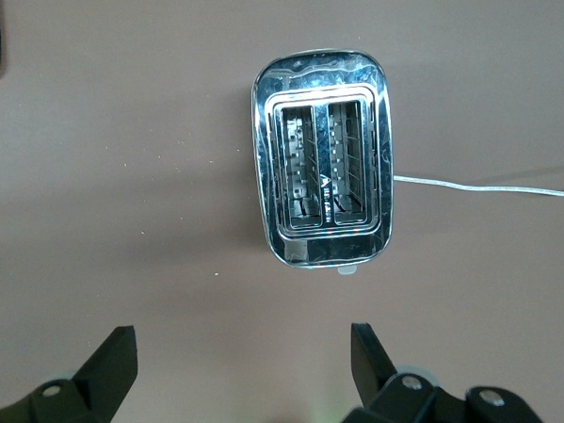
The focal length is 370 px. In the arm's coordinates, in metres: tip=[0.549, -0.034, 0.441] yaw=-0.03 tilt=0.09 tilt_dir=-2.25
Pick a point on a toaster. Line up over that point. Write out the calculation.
Toaster: at (322, 159)
Where the gripper would land: (269, 206)
Gap right in the image: about 0.060 m
Gap up in the image: about 0.054 m
Image right, in the arm's axes = (cos(yaw), sin(yaw)) = (cos(-0.03), sin(-0.03)) = (1.000, -0.030)
Image up, in the arm's axes = (-sin(yaw), cos(yaw)) = (0.030, 1.000)
Move = gap right * image right + gap up * image up = 0.060 * (1.000, -0.030) + 0.054 * (0.030, 1.000) = (0.062, 0.052) m
Goal = tip + move = (0.549, -0.034) + (0.062, 0.052) = (0.611, 0.018) m
Distance to move = sqrt(0.062^2 + 0.052^2) = 0.081 m
Lined up before the move (within 0.02 m)? 0.081 >= 0.02, so no
